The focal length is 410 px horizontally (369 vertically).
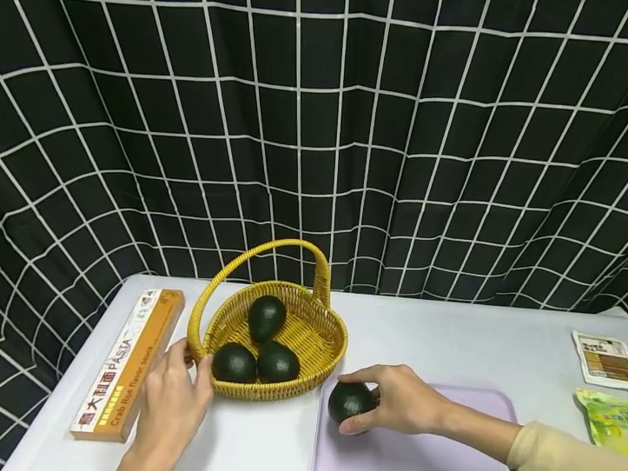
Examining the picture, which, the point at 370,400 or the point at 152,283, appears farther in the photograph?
the point at 152,283

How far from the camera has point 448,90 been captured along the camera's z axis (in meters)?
0.50

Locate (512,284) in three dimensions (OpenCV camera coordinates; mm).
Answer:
(385, 104, 764)

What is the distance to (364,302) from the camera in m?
0.80

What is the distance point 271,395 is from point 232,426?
0.233 feet

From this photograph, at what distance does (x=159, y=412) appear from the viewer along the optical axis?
0.45 metres

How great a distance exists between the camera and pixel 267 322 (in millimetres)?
669

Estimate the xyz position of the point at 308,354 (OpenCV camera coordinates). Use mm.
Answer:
(-8, 217, 668)

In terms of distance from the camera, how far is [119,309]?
29.49 inches

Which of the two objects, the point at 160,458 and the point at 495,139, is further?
the point at 495,139

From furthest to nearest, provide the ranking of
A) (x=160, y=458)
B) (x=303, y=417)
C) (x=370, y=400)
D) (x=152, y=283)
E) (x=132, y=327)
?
(x=152, y=283) → (x=132, y=327) → (x=303, y=417) → (x=370, y=400) → (x=160, y=458)

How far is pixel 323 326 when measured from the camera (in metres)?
0.70

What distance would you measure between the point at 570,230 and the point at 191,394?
643 mm

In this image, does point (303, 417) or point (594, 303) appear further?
point (594, 303)

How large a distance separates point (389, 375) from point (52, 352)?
21.46 inches

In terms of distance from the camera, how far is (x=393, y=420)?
44.0 cm

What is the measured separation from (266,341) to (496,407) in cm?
37.6

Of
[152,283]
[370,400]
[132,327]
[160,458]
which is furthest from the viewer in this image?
[152,283]

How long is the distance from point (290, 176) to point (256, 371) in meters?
0.33

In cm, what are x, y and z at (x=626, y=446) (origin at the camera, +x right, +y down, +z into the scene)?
(43.4, 32.5, 51.5)

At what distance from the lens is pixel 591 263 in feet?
2.24

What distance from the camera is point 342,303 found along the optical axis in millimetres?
791

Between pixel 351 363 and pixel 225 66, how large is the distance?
51.3 cm
